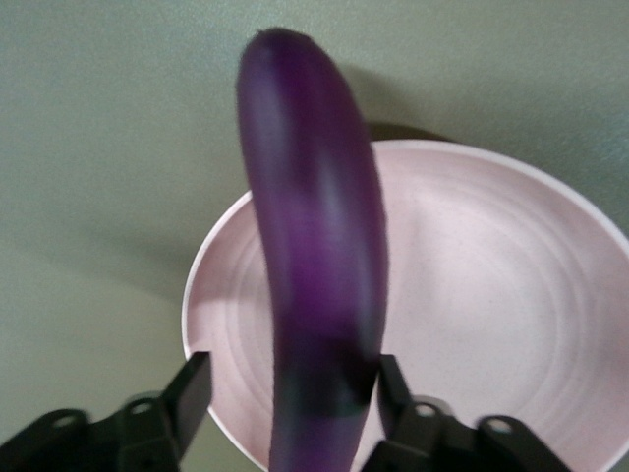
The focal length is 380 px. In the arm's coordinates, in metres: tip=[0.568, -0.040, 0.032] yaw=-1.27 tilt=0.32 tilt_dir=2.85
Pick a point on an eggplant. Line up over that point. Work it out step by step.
Eggplant: at (311, 169)
Spot straight below the gripper: (293, 384)
Offset right in the picture ≈ 0.015 m
Offset up in the picture ≈ 0.097 m
Picture right, in the arm's axes = (cos(yaw), sin(yaw)) = (cos(-1.27), sin(-1.27)) = (0.296, -0.955)
Picture up, in the arm's axes = (-sin(yaw), cos(yaw)) = (0.955, 0.296)
Move = offset right * picture right + offset up * picture up = 0.015 * (0.296, -0.955) + 0.097 * (0.955, 0.296) = (0.097, 0.014) m
Target = tip + move = (0.568, -0.040) + (0.097, 0.014) = (0.665, -0.026) m
Distance to move = sqrt(0.097^2 + 0.014^2) = 0.098 m
Lined up before the move (within 0.02 m)? 0.098 >= 0.02, so no
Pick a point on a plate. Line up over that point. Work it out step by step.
Plate: at (507, 314)
Spot straight below the gripper: (293, 384)
Offset right in the picture ≈ 0.091 m
Offset up in the picture ≈ 0.026 m
Picture right, in the arm's axes = (cos(yaw), sin(yaw)) = (cos(-1.27), sin(-1.27)) = (0.296, -0.955)
Picture up, in the arm's axes = (-sin(yaw), cos(yaw)) = (0.955, 0.296)
Move = offset right * picture right + offset up * picture up = 0.091 * (0.296, -0.955) + 0.026 * (0.955, 0.296) = (0.052, -0.079) m
Target = tip + move = (0.568, -0.040) + (0.052, -0.079) = (0.620, -0.119) m
Distance to move = sqrt(0.052^2 + (-0.079)^2) = 0.095 m
Lined up before the move (within 0.02 m)? 0.095 >= 0.02, so no
